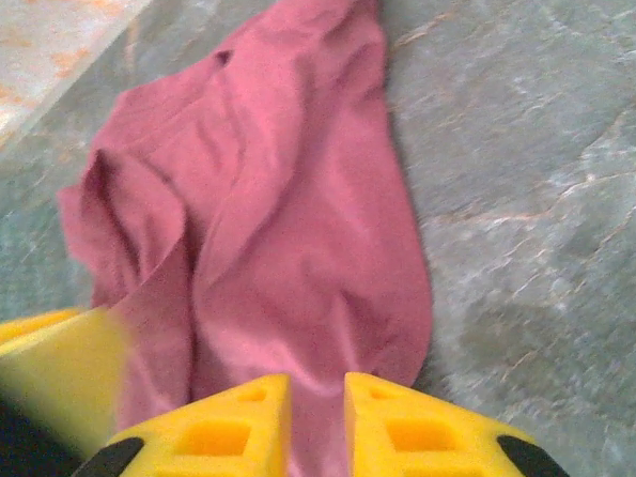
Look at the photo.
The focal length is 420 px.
| point (148, 116) vs point (509, 336) depth delta | 119 millimetres. |
| point (465, 396) distance from lens | 156 millimetres. |
| point (86, 33) to point (573, 437) dist | 407 millimetres. |
| point (560, 348) z distance from camera | 140 millimetres. |
| point (525, 138) depth value | 148 millimetres. |
| measured distance point (148, 116) to point (525, 138) | 223 millimetres. |
